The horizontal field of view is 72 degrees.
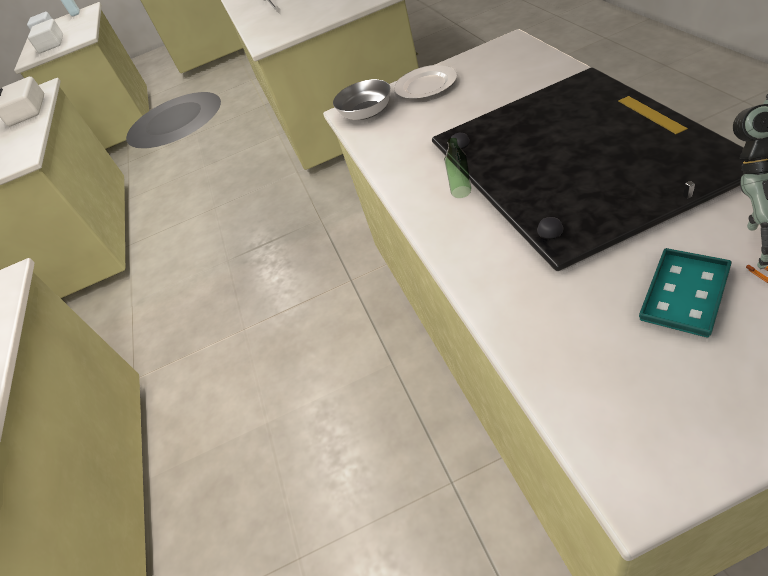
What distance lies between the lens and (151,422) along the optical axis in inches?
97.05

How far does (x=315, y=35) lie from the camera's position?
2.957m

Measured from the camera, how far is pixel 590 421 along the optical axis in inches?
42.54

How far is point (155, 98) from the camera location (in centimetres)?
515.5

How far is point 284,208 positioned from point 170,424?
150.3 centimetres

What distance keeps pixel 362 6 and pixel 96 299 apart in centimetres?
232.3

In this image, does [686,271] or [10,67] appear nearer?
[686,271]

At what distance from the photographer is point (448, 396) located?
2.173 m

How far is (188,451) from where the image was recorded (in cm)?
230.6

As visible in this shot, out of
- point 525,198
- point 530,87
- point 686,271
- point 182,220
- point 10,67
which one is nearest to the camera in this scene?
point 686,271

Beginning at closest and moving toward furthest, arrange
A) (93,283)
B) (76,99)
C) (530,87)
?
(530,87) → (93,283) → (76,99)

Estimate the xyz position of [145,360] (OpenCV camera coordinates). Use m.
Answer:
(-1.233, 0.375, 2.751)

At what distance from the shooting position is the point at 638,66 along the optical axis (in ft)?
11.336

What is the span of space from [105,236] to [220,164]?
1101 millimetres

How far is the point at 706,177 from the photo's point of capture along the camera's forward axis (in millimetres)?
1419

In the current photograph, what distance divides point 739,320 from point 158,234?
3.304 meters

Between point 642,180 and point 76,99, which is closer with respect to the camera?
point 642,180

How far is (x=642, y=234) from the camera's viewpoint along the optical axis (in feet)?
4.520

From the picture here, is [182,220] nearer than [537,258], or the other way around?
[537,258]

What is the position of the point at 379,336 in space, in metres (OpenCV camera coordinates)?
(-0.021, 0.226, 2.474)

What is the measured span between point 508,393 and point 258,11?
3.126 metres

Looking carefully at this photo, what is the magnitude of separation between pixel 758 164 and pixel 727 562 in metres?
1.068

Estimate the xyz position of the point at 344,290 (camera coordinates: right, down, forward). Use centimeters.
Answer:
(-20.3, 1.3, 273.6)
